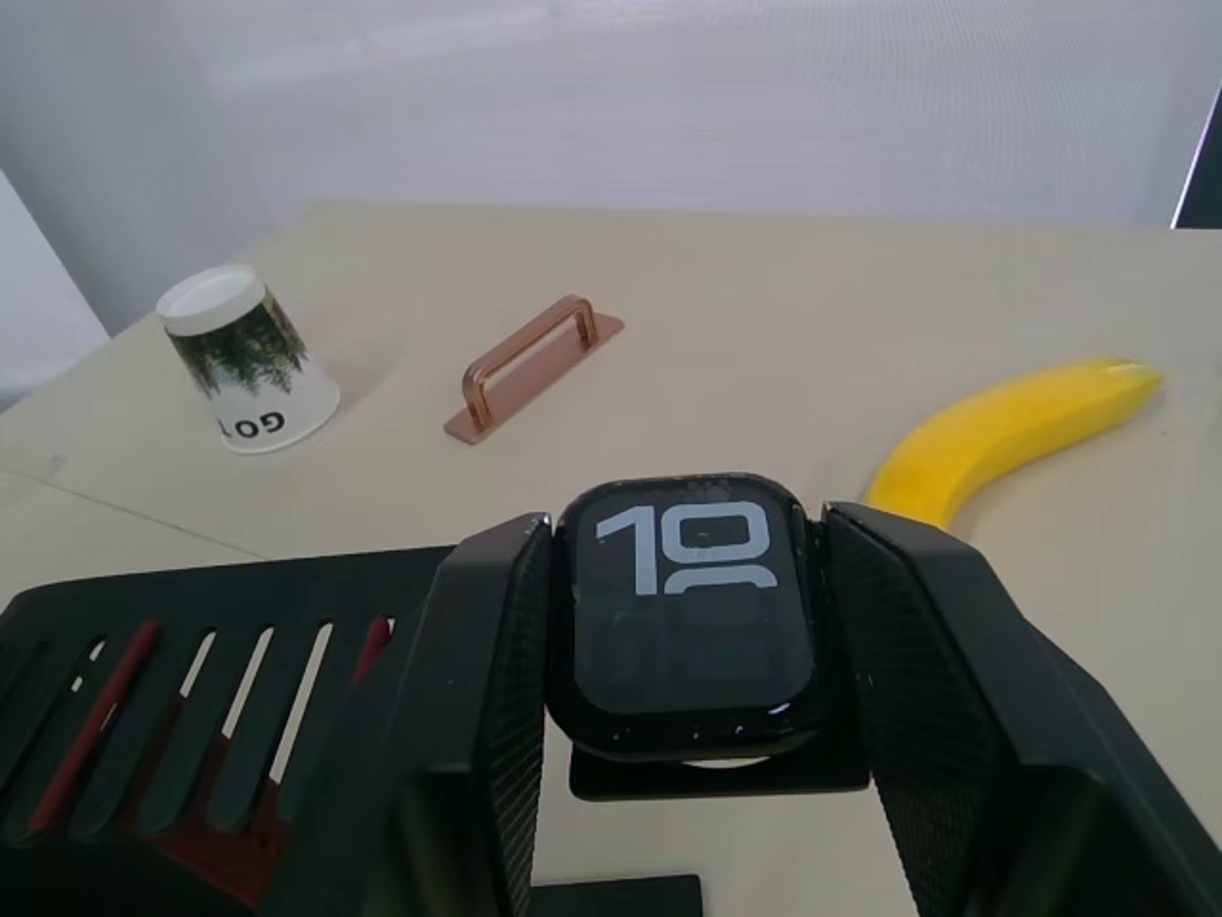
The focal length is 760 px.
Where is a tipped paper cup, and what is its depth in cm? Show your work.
Pixel: (245, 356)
Edges: (204, 271), (297, 443)
Apparent span = sqrt((297 - 204)^2 + (443 - 271)^2) = 196 px
True span: about 11.4 cm
Distance from the camera = focal length * true span / apparent span = 760 * 11.4 / 196 = 44.2 cm
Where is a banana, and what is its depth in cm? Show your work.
Pixel: (1012, 430)
Edges: (983, 390), (1028, 463)
Apparent span = sqrt((1028 - 983)^2 + (463 - 390)^2) = 86 px
True span: about 3.7 cm
Distance from the camera = focal length * true span / apparent span = 760 * 3.7 / 86 = 32.7 cm
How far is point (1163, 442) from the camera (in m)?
0.336
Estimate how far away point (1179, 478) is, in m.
0.320
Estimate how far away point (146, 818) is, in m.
0.099
